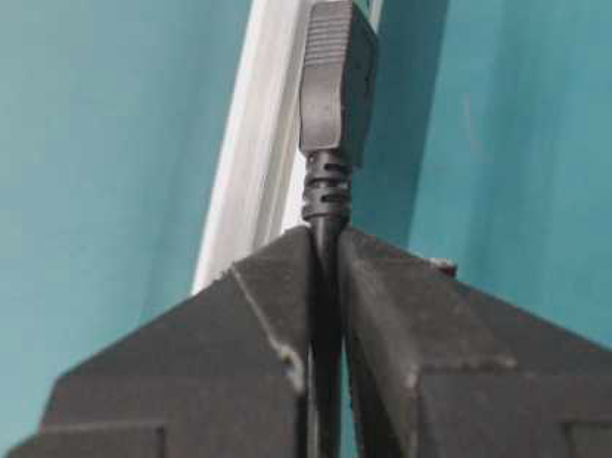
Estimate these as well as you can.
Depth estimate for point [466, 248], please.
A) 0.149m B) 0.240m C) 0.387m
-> B)
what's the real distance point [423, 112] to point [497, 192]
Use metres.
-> 0.027m
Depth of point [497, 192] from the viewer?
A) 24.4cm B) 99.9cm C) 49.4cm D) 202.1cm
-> A)
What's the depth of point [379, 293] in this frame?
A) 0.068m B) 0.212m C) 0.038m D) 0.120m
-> D)
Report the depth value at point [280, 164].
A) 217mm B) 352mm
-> A)
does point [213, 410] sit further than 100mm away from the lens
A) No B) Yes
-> A)
